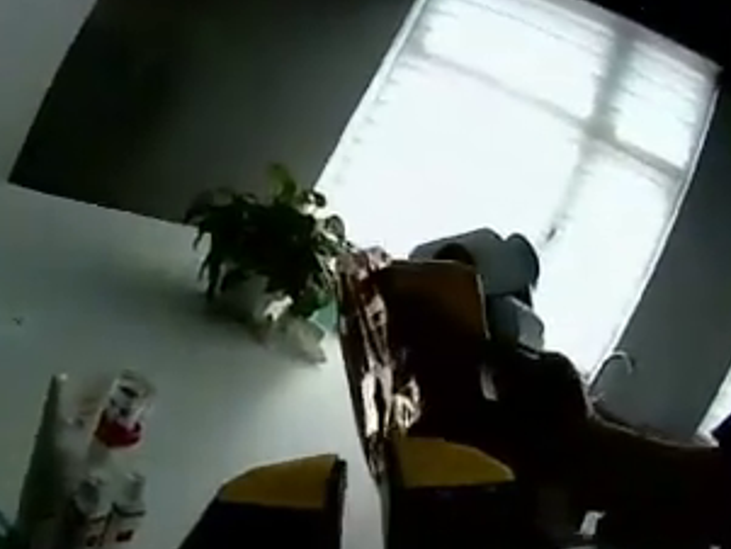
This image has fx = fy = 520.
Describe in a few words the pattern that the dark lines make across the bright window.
crossing bars

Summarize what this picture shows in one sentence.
A tilted, dim view of a white surface with a leafy green plant, some small containers and a dark cluttered area in front of a bright window, with two yellow-topped gripper fingers at the bottom.

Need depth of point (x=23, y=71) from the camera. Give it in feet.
approximately 7.4 feet

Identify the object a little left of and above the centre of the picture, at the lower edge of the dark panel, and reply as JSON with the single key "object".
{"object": "potted plant"}

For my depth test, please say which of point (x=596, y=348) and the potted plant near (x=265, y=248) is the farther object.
point (x=596, y=348)

